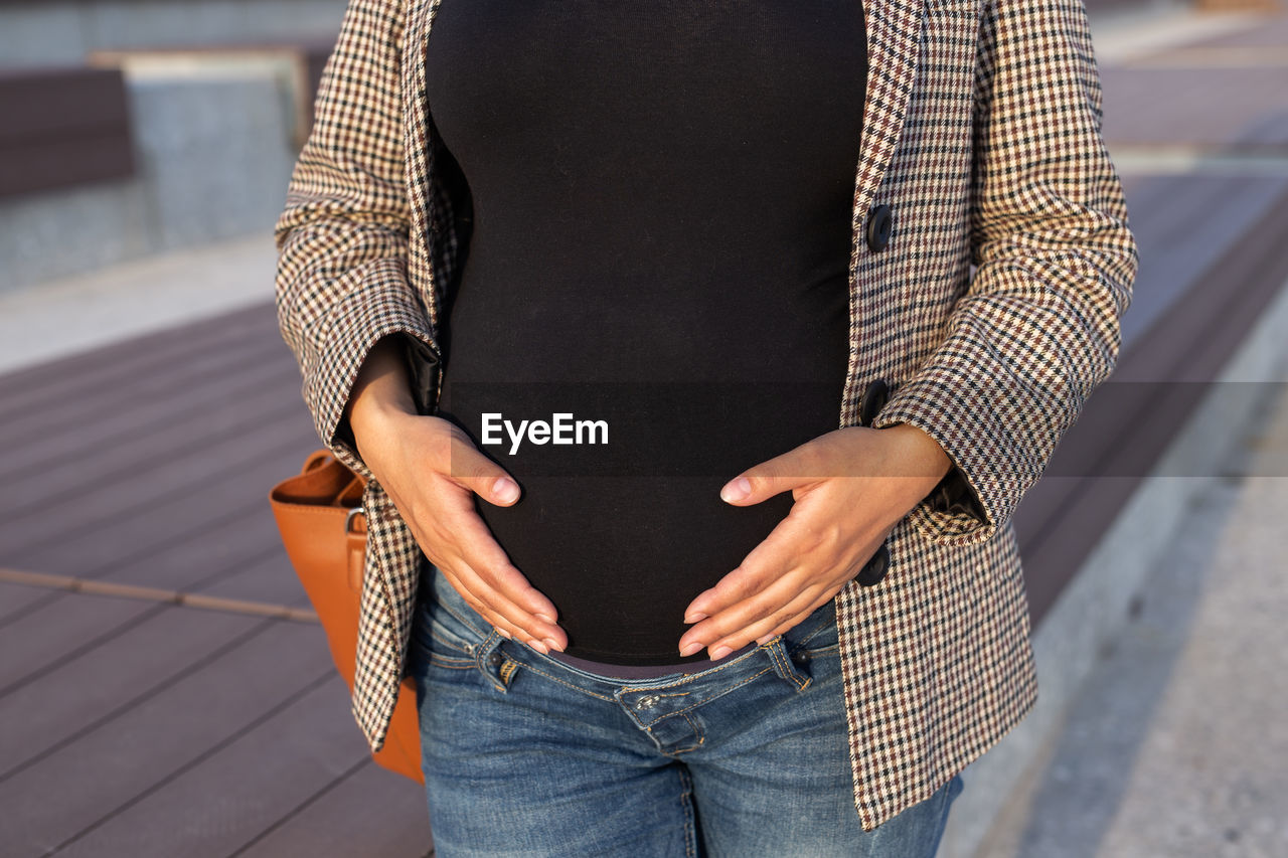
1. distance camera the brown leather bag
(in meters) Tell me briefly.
Around 1.3 metres.
